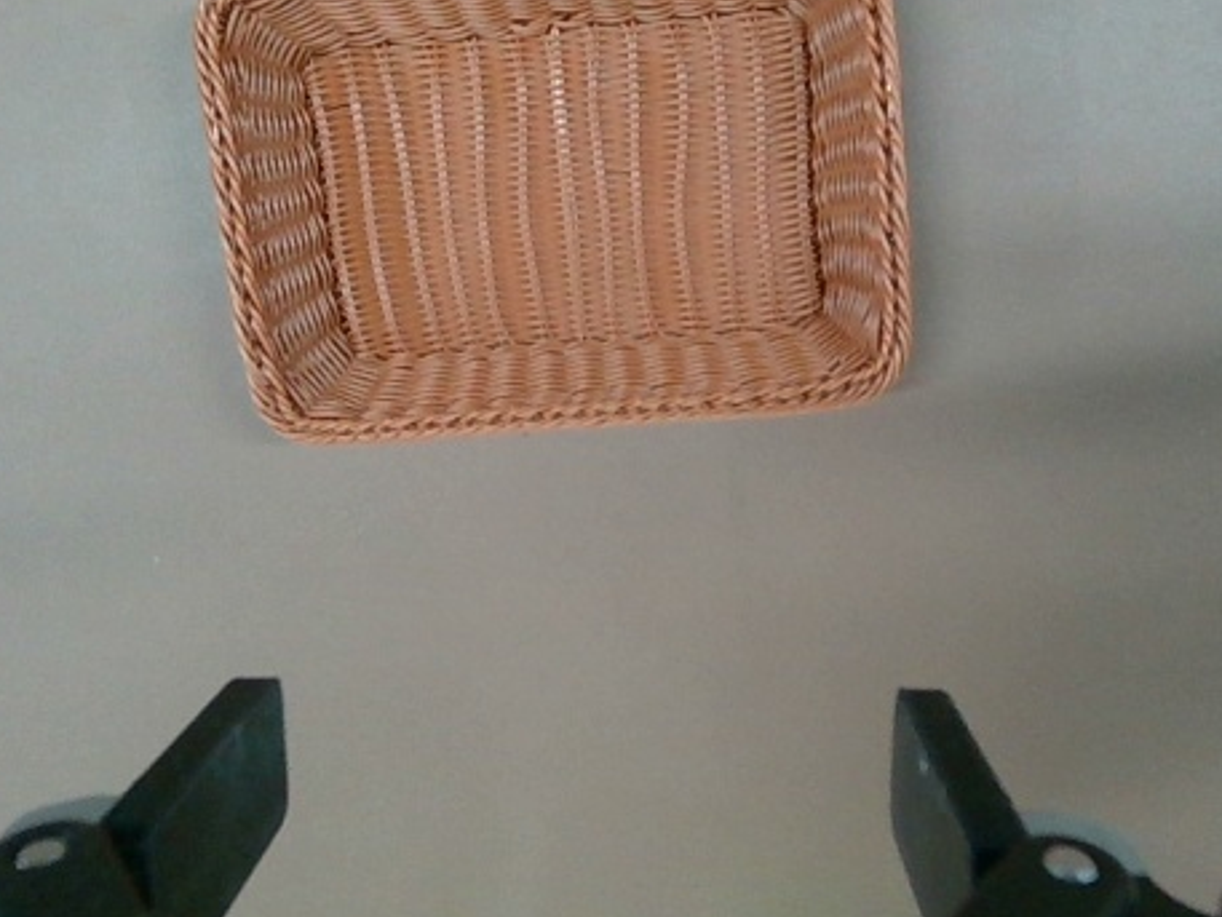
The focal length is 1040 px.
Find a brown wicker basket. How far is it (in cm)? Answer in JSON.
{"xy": [554, 180], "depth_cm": 57.6}
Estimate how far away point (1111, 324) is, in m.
0.589
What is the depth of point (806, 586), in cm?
61.8
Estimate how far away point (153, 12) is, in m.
0.566
